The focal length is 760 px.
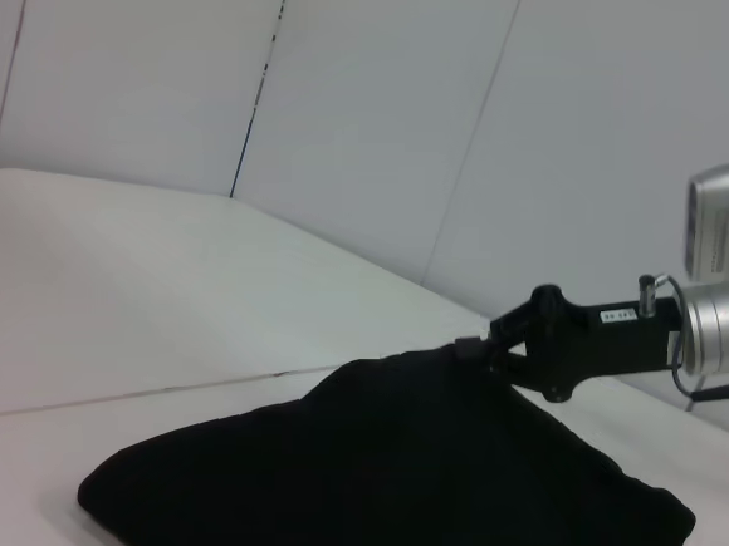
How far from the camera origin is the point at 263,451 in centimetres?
42.7

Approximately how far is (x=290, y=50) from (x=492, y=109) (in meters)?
0.326

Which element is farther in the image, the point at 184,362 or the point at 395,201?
the point at 395,201

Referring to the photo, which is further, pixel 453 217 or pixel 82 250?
pixel 453 217

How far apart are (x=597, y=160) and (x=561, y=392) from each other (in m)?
0.443

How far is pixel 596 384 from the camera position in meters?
0.826

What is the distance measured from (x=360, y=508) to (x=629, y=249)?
0.573 meters

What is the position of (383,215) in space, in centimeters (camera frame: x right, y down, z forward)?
(2.7, -7.9, 104.4)

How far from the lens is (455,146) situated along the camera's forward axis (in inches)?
38.66

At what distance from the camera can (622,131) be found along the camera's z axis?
86.7 centimetres

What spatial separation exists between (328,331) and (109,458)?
0.343 meters

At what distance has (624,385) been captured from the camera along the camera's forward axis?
861mm

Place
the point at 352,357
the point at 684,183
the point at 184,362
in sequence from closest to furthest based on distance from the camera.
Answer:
the point at 184,362 < the point at 352,357 < the point at 684,183

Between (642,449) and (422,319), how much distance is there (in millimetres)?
273

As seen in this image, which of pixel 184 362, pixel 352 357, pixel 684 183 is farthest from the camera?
pixel 684 183

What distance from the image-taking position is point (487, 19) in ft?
3.113

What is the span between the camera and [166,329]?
590 millimetres

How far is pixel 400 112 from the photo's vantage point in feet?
3.349

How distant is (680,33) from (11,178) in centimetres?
75.4

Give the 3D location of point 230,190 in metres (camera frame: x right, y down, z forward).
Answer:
(-0.204, -0.127, 1.167)

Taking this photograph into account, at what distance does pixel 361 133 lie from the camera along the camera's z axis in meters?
1.054

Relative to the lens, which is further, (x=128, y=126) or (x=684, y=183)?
(x=128, y=126)

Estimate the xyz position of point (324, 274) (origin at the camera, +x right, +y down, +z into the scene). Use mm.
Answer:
(-47, 2, 910)
